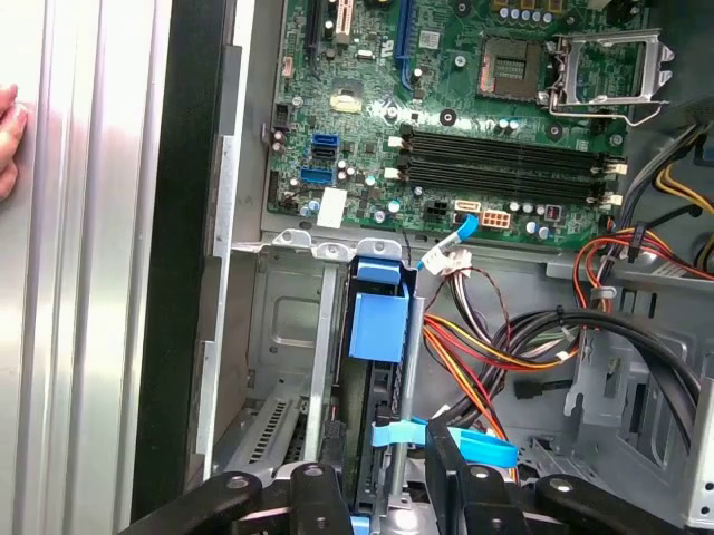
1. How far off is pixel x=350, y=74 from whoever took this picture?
30.4 cm
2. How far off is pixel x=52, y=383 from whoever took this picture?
34.0 cm
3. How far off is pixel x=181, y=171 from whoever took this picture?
15.4 cm
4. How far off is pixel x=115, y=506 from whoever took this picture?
35.0 cm
